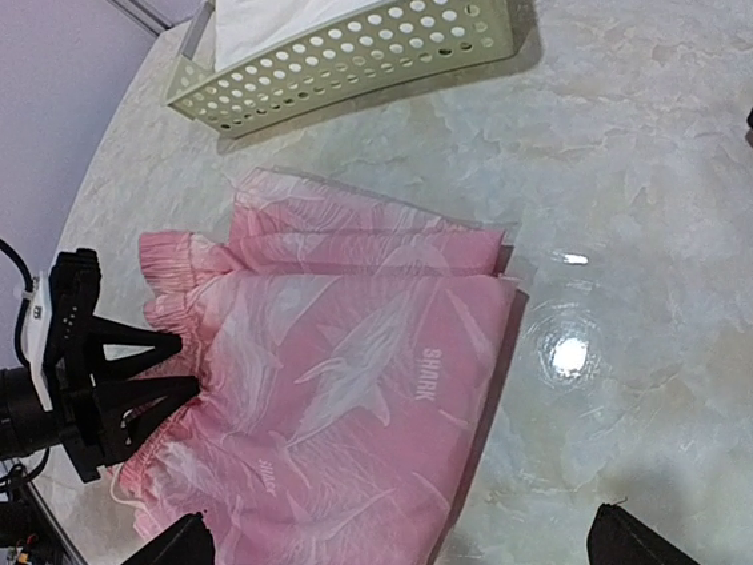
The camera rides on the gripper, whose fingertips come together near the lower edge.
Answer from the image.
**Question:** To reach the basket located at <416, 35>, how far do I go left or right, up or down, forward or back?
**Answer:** right by 1.3 centimeters, then up by 14.1 centimeters, then forward by 25.0 centimeters

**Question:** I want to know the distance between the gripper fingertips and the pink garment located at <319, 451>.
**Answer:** 15.0 centimeters

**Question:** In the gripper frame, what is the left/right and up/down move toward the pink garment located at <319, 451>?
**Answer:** left by 4.2 centimeters, then down by 8.1 centimeters

